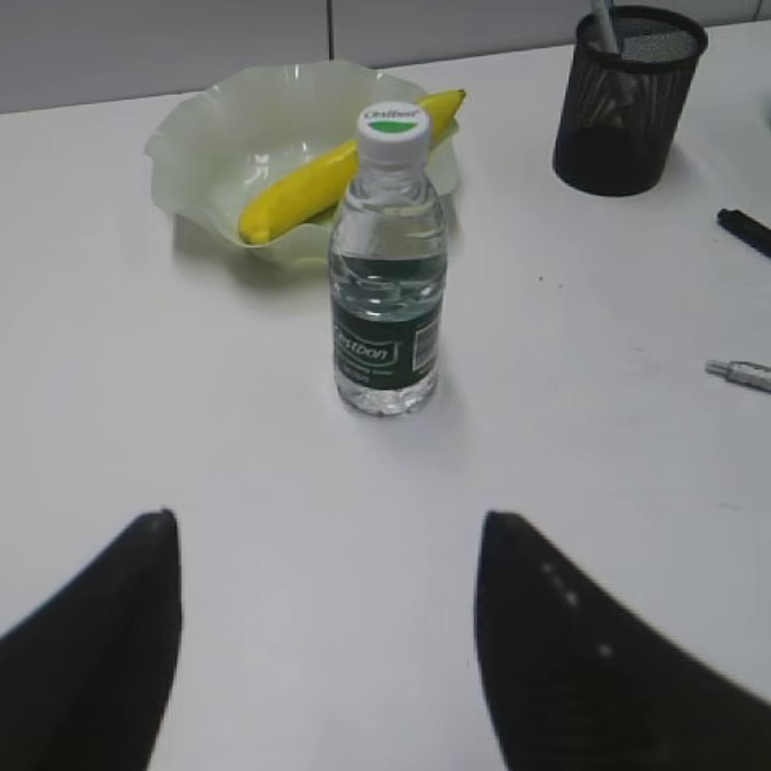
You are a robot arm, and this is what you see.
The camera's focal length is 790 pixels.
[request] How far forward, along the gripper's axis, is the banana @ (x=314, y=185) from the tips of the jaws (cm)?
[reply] 44.2
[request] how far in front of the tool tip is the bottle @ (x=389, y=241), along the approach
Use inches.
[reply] 9.8
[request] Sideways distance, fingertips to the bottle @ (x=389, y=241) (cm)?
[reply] right by 3.2
